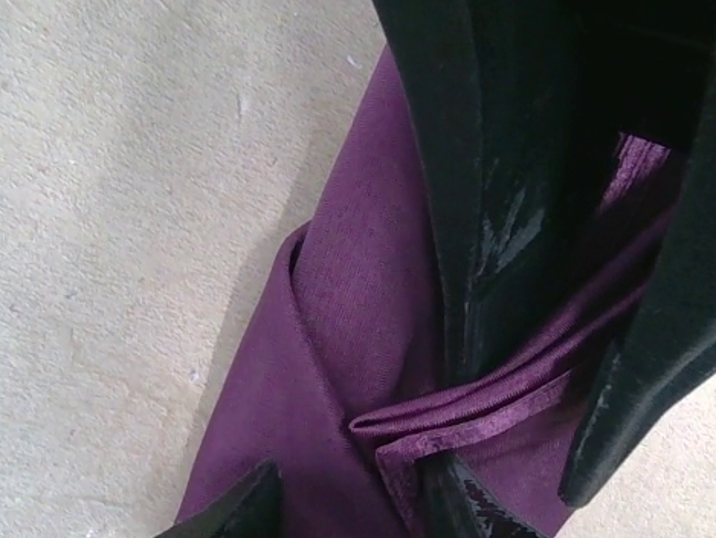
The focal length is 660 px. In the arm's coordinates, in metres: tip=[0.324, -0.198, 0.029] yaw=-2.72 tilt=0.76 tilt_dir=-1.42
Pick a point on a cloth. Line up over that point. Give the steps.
Cloth: at (335, 410)
Where the gripper would land: (361, 470)
Gap right in the image ≈ -0.007 m
Gap up in the image ≈ 0.014 m
Image right, in the arm's axes = (cos(yaw), sin(yaw)) = (cos(-2.72), sin(-2.72)) = (-0.912, -0.409)
Image up, in the arm's axes = (-sin(yaw), cos(yaw)) = (0.409, -0.912)
Move = gap right × image right + gap up × image up = -0.007 × (-0.912, -0.409) + 0.014 × (0.409, -0.912) = (0.012, -0.010) m
New position = tip + move = (0.324, -0.198) + (0.012, -0.010) = (0.336, -0.208) m
Length of the move = √(0.012² + (-0.010)²) = 0.016 m
Lined up to begin with (within 0.02 m)? 0.016 < 0.02, so yes
